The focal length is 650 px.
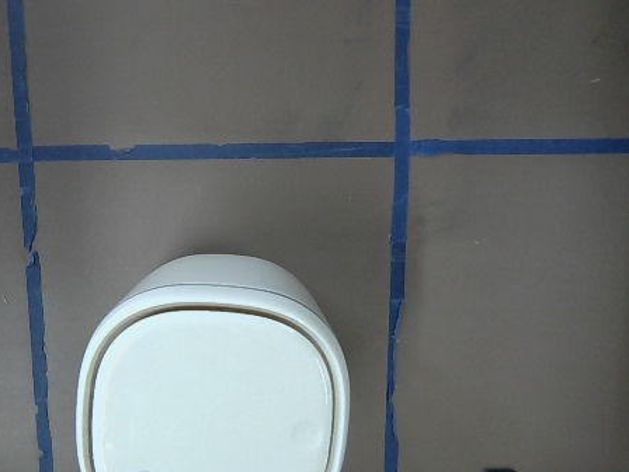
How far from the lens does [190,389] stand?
0.977ft

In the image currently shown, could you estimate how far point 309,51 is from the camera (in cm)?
41.2

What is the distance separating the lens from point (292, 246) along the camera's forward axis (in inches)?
16.96

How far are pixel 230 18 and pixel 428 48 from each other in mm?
126

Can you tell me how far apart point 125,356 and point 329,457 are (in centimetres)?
10.9

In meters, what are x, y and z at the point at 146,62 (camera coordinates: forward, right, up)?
(0.403, -0.105, 0.109)

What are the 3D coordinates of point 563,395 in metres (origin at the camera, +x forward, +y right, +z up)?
(0.465, 0.174, -0.112)

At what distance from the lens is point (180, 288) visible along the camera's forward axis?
29.8 cm

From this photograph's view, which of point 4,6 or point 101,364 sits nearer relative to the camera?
point 101,364

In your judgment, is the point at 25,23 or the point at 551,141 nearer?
the point at 25,23

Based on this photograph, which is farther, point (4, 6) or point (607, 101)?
point (607, 101)

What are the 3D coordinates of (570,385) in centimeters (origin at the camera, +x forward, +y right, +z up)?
(46.4, 17.9, -10.5)

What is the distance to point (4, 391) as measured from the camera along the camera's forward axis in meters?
0.429

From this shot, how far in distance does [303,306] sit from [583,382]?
257mm

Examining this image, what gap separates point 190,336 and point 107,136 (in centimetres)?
17.5

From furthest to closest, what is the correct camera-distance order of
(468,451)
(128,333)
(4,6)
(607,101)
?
(468,451) → (607,101) → (4,6) → (128,333)

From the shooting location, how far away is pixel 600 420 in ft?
1.542

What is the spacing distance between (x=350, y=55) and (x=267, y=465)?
0.252m

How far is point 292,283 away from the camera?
38.7 cm

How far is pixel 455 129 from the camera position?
1.405 ft

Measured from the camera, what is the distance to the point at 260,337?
0.297 meters

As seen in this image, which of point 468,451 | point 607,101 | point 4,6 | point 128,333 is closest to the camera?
point 128,333

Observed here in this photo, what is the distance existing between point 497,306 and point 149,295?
25.5 cm
